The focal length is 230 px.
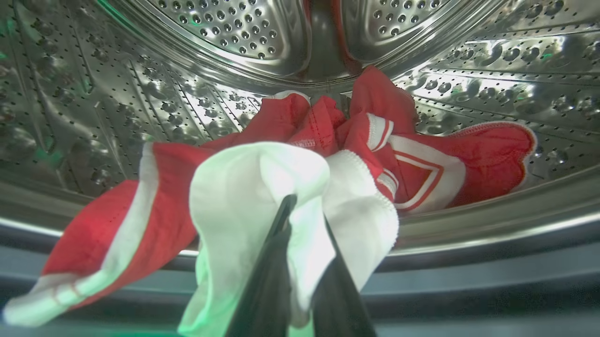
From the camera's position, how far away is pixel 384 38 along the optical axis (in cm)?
29.6

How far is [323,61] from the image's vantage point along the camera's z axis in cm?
32.3

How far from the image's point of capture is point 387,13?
279mm

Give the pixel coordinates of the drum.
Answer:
(234, 28)

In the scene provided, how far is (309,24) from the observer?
0.286 metres

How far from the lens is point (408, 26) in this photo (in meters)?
0.283

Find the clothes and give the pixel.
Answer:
(413, 169)
